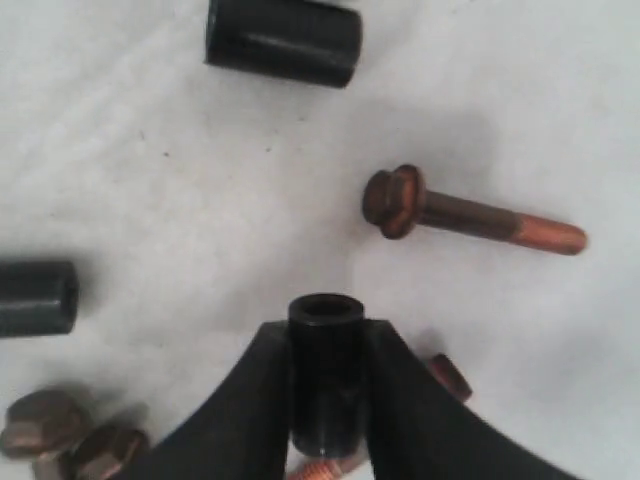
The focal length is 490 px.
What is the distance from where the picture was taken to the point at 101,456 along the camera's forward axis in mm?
115

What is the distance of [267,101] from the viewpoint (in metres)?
0.112

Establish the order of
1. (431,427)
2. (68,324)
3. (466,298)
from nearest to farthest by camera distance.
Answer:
(431,427) → (68,324) → (466,298)

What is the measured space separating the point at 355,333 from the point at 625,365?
109 mm

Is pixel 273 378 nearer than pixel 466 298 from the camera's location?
Yes

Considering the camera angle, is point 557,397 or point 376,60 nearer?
point 376,60

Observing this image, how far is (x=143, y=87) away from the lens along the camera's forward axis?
10.5 cm

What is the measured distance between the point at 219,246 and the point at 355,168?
38mm

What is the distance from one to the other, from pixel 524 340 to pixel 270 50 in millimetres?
110

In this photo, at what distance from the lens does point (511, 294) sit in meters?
0.141

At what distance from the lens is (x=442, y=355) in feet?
0.456

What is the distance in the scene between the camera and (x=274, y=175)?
0.382 ft

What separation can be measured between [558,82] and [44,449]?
150mm

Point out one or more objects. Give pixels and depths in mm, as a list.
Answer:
- held sleeve (327,400): 102 mm

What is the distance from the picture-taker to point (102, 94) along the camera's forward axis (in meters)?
0.103

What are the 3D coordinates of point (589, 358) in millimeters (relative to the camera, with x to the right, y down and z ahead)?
(86, 42, 154)

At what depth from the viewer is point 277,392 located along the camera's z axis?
88 mm

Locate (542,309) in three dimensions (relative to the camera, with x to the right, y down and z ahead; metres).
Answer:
(0.068, 0.026, 0.145)
